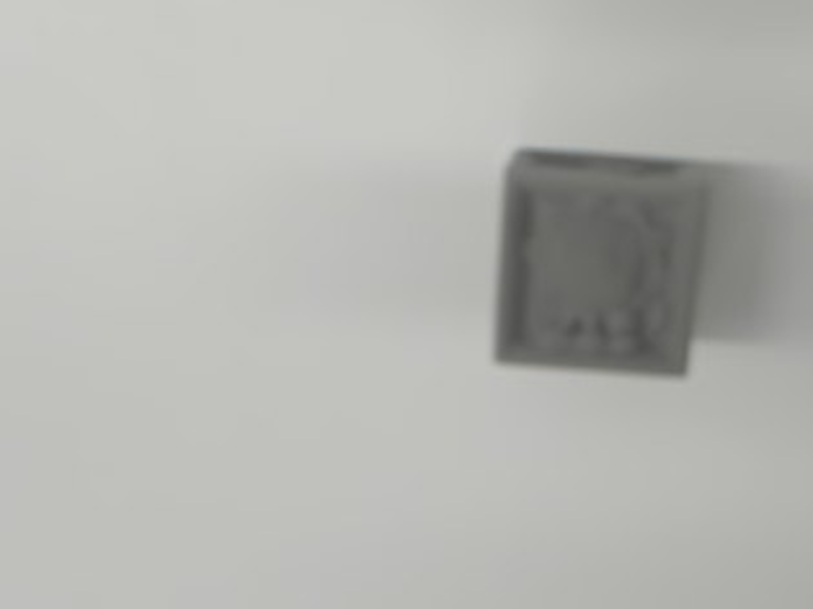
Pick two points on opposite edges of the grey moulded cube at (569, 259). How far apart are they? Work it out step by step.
True span ≈ 5.3 cm
Edges: (500, 254), (698, 269)
Span in pixels = sqrt((698 - 500)^2 + (269 - 254)^2) = 199 px
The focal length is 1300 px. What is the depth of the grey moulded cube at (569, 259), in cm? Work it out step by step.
Distance from the camera = focal length * true span / span in pixels = 1300 * 5.3 / 199 = 34.6 cm
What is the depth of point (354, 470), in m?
0.425
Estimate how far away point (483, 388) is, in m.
0.416
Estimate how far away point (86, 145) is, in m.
0.396
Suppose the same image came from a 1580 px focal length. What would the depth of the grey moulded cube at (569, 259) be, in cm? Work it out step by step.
Distance from the camera = focal length * true span / span in pixels = 1580 * 5.3 / 199 = 42.1 cm
